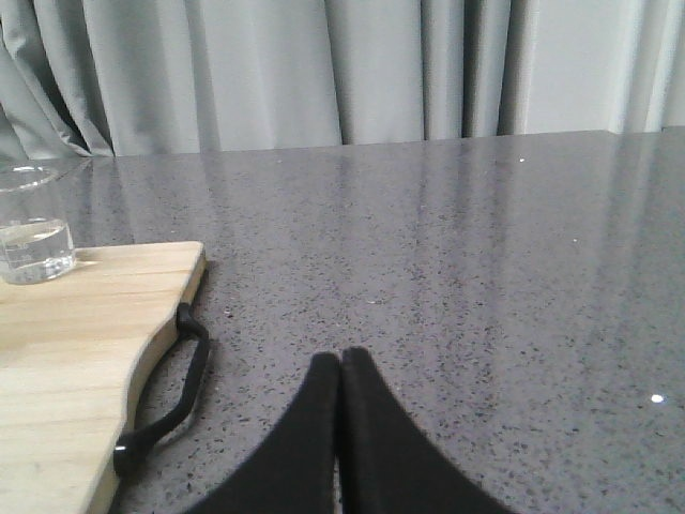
The horizontal offset in the image from the tool tip to the black strap handle at pixel (134, 444) is 8.0 cm to the left.
According to the wrist camera, the black strap handle at pixel (134, 444) sits relative to the claw's center line at 6.9 cm down.
The gripper's remaining advance to be level with the black strap handle at pixel (134, 444) is 6.3 cm.
